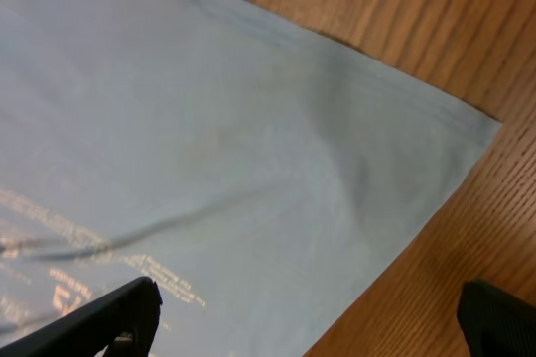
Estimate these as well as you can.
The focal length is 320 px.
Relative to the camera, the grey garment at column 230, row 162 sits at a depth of 24 centimetres.
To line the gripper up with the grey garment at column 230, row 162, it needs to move 6 centimetres left.
